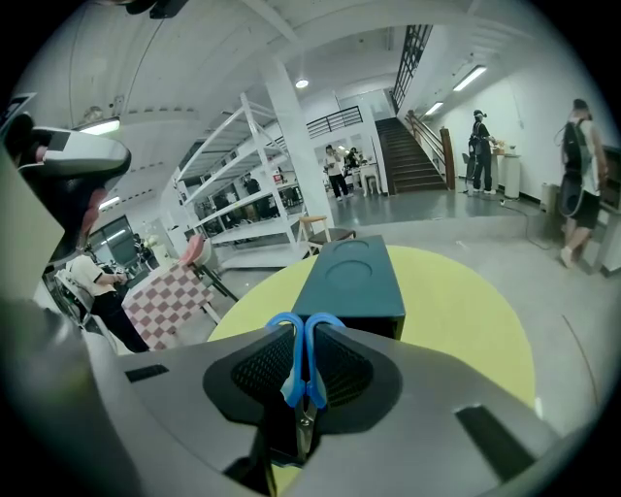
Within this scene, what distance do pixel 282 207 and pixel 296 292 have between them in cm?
119.3

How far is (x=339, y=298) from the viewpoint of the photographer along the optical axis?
0.654ft

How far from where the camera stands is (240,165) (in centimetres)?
143.7

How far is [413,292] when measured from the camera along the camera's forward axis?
238mm

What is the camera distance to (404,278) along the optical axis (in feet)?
0.908

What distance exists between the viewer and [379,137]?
7.787ft

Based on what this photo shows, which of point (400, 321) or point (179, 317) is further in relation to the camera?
point (179, 317)

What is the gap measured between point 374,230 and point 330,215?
1.923 ft

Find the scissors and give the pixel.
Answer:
[305,361]

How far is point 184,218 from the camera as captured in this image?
4156mm

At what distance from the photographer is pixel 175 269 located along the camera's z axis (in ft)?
3.007

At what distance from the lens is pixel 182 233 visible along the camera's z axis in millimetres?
3829

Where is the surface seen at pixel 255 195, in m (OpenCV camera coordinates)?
(-0.530, -0.574, 1.392)

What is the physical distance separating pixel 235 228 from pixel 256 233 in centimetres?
108.0

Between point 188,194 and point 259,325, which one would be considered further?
point 188,194

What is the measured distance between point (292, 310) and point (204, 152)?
2215 millimetres

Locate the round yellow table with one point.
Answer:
(472, 315)

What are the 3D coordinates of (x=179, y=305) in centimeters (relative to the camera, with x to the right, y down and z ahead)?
(-105.1, 44.2, 93.6)

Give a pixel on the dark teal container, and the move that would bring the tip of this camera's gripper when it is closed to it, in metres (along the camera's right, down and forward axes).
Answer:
[355,280], offset (0.083, -0.008, 0.116)
